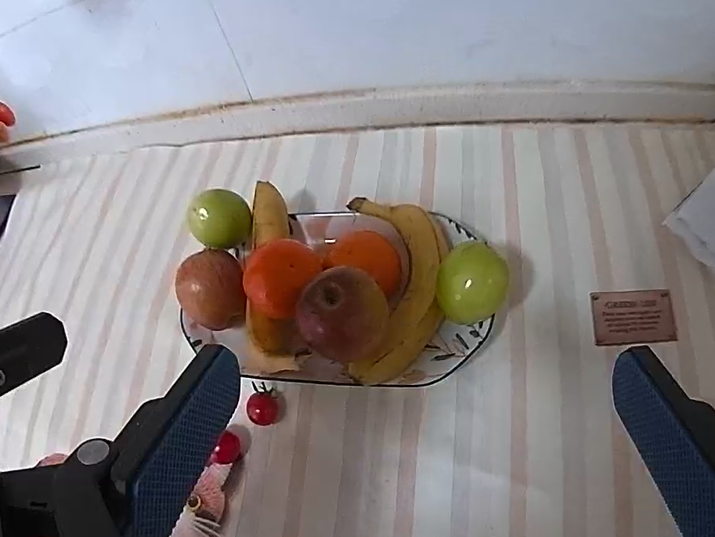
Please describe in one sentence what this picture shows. The picture shows a patterned plate of assorted fruit, including bananas, orange fruits and red and green apples, on a striped surface, with small red tomatoes nearby and dark gripper fingers in the foreground.
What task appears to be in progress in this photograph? A gripper appears to be positioned to pick up or arrange fruit, although the exact task is not certain.
How far is the brownish apple @ (x=209, y=288) from the red apple @ (x=342, y=313)? I need it in cm. Around 13.2 centimeters
Before I do anything, I need to know how wide the red apple @ (x=342, y=313) is. I need it in cm. Around 6.8 centimeters
